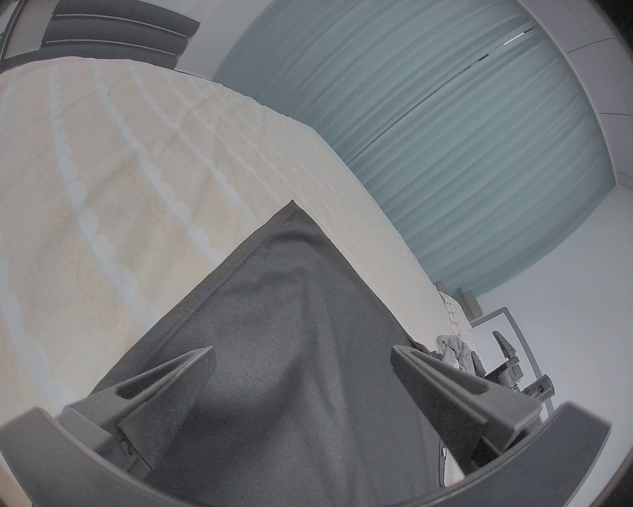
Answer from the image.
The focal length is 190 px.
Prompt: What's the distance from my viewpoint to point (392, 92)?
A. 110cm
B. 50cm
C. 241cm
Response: A. 110cm

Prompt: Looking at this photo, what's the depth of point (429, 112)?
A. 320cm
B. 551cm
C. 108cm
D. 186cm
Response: C. 108cm

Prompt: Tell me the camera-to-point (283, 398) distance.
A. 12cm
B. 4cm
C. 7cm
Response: A. 12cm

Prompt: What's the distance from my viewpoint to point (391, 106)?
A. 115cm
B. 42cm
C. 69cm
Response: A. 115cm

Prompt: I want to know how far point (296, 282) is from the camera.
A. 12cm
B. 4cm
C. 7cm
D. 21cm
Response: D. 21cm

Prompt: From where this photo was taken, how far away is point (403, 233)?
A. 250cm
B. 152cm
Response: B. 152cm

